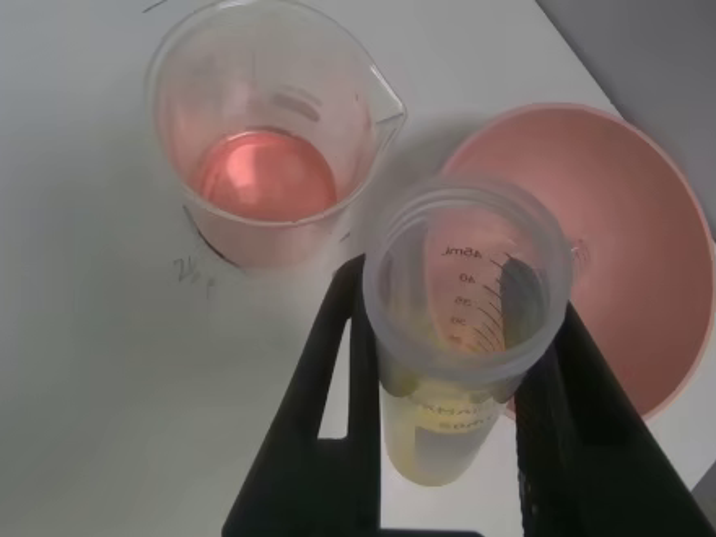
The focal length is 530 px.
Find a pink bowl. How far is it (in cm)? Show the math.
Pixel: (558, 148)
Endpoints: (512, 111), (703, 346)
Size in the image = sqrt((703 - 512)^2 + (346 - 111)^2) = 303 px
Real size ≈ 14.1 cm
Distance from the camera = focal length * real size / size in the image = 530 * 14.1 / 303 = 24.7 cm
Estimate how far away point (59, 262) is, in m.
0.24
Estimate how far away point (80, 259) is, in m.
0.25
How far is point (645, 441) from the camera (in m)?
0.08
